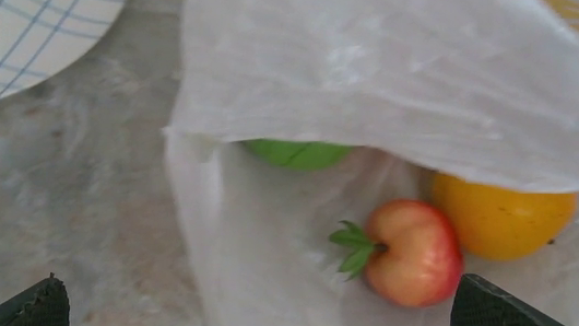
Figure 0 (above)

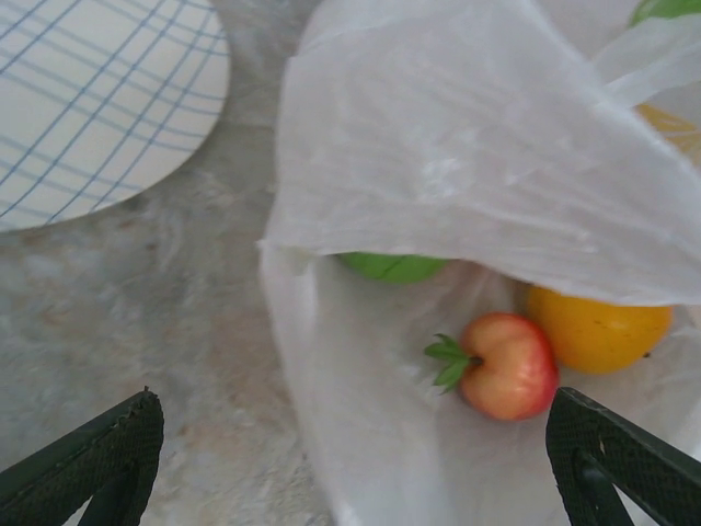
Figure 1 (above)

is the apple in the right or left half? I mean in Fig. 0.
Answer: right
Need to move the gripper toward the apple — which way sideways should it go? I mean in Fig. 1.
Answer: right
